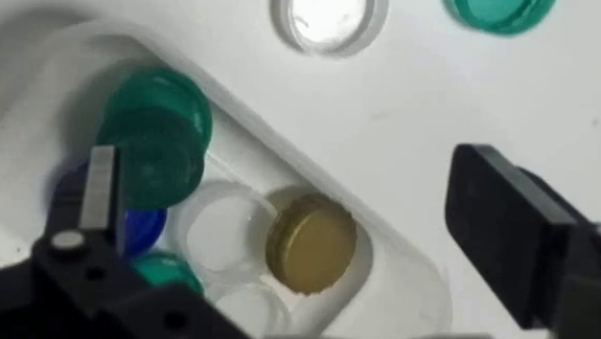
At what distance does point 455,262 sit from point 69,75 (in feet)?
0.61

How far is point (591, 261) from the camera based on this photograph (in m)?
0.13

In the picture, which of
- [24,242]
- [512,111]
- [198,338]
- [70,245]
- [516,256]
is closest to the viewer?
[198,338]

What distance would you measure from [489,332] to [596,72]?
0.12m

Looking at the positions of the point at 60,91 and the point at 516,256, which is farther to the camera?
the point at 60,91

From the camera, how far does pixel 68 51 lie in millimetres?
247

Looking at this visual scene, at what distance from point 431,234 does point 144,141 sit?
145mm

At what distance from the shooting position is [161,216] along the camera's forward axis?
26.9cm

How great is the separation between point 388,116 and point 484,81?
1.68 inches

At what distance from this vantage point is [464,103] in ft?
1.02

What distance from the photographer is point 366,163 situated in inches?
12.02

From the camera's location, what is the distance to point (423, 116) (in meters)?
0.31

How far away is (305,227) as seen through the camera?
0.29 metres

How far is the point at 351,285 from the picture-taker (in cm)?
32.3

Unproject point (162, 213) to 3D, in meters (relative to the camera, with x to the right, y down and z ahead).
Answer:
(-0.052, 0.017, 0.269)

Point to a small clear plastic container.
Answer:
(397, 292)

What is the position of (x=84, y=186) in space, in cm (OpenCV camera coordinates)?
(-4.2, 0.4, 13.7)

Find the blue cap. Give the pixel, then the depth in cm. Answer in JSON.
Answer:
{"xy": [143, 229], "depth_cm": 26.8}

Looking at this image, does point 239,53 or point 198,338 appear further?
point 239,53

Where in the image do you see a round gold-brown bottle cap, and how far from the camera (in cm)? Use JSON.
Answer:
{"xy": [314, 245], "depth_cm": 29.6}
